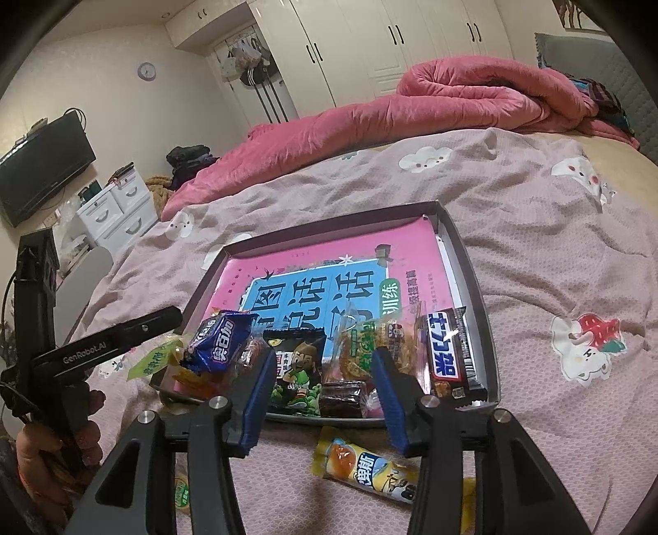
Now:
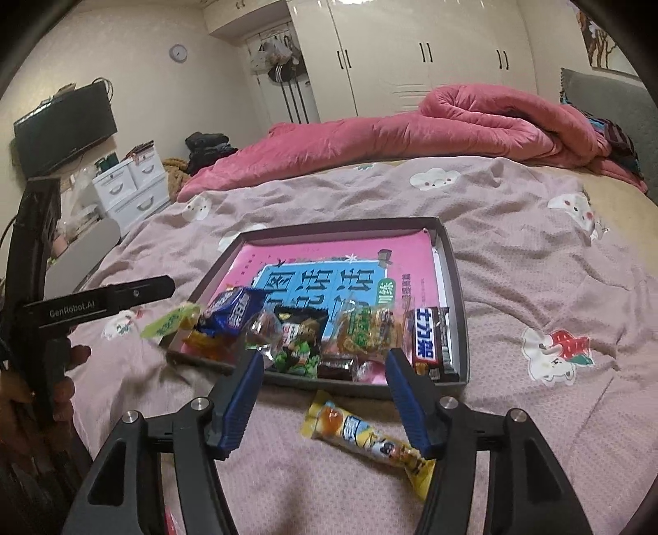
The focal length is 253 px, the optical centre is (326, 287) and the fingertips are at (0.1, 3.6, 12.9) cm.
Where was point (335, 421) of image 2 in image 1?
[347, 463]
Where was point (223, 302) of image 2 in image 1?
[205, 334]
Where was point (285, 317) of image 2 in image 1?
[276, 343]
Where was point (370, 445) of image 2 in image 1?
[390, 490]
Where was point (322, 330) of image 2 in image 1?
[320, 352]
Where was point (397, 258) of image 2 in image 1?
[398, 253]
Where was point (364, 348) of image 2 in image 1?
[371, 372]
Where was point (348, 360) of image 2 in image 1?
[354, 390]
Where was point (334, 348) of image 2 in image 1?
[336, 373]
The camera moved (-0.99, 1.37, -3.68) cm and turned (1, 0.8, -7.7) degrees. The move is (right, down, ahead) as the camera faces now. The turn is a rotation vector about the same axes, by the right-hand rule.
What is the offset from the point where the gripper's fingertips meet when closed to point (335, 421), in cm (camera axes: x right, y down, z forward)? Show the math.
In image 1: (347, 463)
Lens distortion: too large to triangulate
Depth by eye ≈ 16.1 cm
Right of the camera ≈ 0.7 cm
Down from the camera ≈ 9.4 cm
Offset = (right, down, depth) - fingertips = (0.7, 9.4, 16.1) - (0.1, 3.6, 12.9) = (0.6, 5.8, 3.2) cm
Is that point where the fingertips would close? no
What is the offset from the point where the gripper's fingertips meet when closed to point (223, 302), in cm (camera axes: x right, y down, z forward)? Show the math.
In image 1: (205, 334)
Lens distortion: too large to triangulate
Depth by eye ≈ 22.6 cm
Right of the camera ≈ -9.7 cm
Down from the camera ≈ 1.4 cm
Offset = (right, down, depth) - fingertips = (-9.7, 1.4, 22.6) - (0.1, 3.6, 12.9) = (-9.8, -2.2, 9.7) cm
Is that point where the fingertips would close? no
